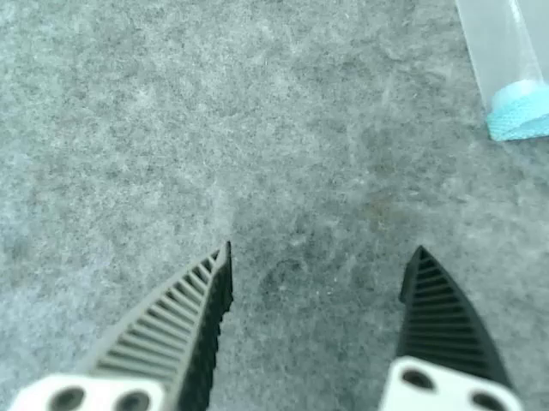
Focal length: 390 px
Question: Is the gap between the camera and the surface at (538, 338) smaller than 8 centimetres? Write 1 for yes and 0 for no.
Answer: 0

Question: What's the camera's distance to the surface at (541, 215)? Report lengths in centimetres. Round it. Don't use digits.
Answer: fifteen centimetres

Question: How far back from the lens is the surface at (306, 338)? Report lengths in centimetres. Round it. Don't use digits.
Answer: fifteen centimetres

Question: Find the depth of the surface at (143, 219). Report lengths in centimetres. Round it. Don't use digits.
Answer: sixteen centimetres

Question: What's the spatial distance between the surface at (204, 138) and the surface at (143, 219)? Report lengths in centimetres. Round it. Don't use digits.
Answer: four centimetres

